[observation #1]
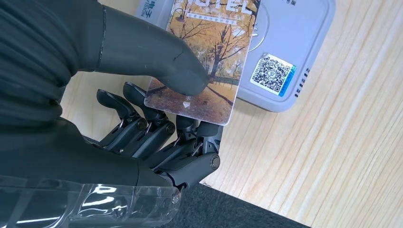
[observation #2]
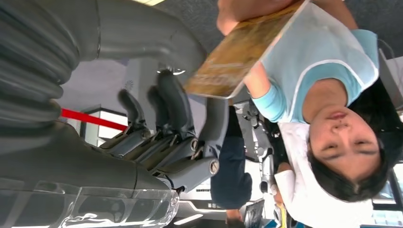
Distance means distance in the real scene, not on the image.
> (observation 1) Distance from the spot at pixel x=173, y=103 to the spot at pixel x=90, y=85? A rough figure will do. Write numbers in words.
ten centimetres
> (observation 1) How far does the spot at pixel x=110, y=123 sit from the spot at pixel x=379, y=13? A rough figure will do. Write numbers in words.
twenty-four centimetres
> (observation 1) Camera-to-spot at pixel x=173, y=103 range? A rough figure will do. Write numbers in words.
twelve centimetres
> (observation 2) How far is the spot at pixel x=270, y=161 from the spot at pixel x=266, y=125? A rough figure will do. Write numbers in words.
thirty-one centimetres
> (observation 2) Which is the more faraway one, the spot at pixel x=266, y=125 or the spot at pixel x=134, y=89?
the spot at pixel x=266, y=125
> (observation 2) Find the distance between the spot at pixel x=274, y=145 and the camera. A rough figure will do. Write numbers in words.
one hundred seventy-two centimetres
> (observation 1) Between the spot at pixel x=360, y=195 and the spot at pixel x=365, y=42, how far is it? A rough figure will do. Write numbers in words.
thirteen centimetres
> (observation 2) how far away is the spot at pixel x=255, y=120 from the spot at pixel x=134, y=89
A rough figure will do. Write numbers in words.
one hundred four centimetres
